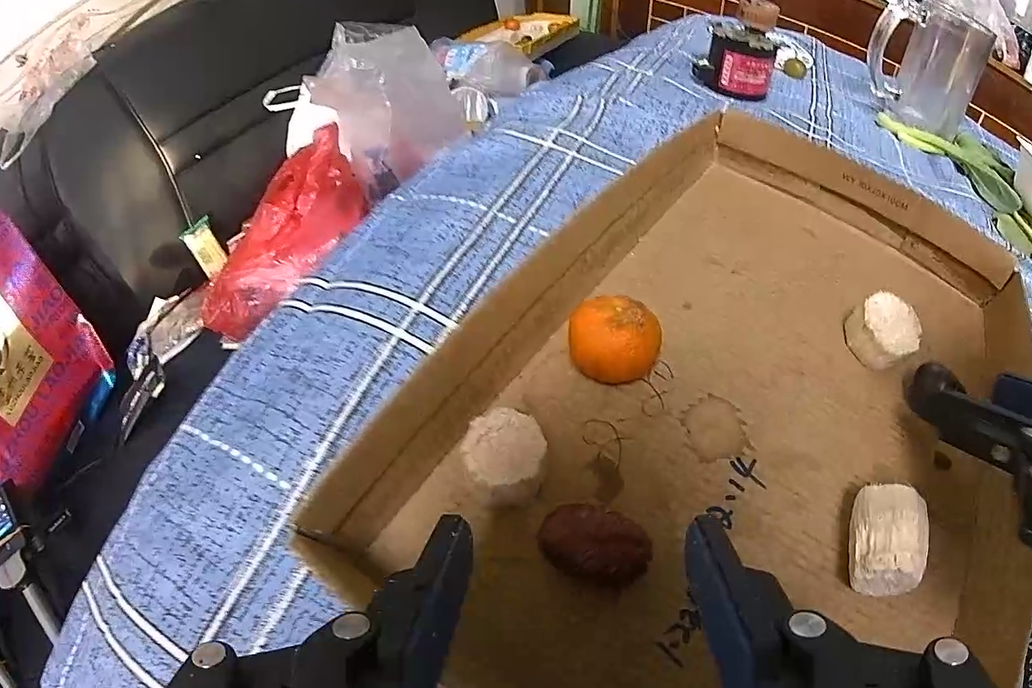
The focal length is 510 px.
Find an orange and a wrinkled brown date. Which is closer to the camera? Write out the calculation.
Orange: pixel (616, 338), depth ~ 16.6 cm
Wrinkled brown date: pixel (594, 545), depth ~ 13.5 cm
Comparison: 13.5 < 16.6
Answer: wrinkled brown date
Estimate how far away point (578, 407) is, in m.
0.179
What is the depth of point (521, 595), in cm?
14.1
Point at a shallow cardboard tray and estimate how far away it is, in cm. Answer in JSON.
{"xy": [755, 199], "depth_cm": 26.4}
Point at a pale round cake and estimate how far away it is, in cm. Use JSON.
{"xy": [503, 456], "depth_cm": 14.9}
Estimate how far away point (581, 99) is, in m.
0.307
